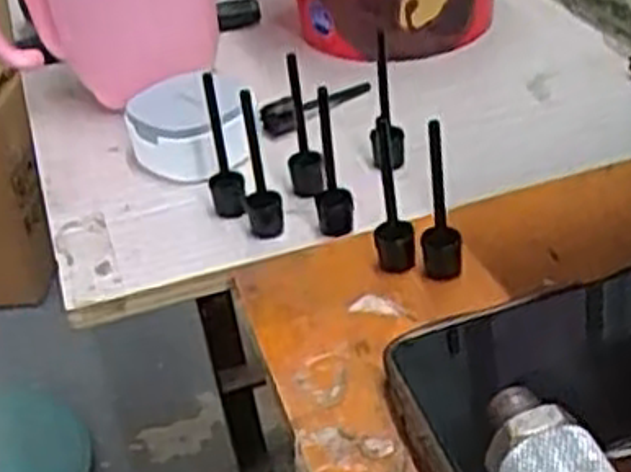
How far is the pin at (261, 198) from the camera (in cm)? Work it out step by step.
Edge pixels: (250, 92), (267, 239)
Physical size ≈ 5.9 cm
Size in pixels = sqrt((267 - 250)^2 + (239 - 92)^2) = 148 px
Focal length ≈ 1070 px
Distance = focal length * physical size / size in pixels = 1070 * 5.9 / 148 = 42.7 cm
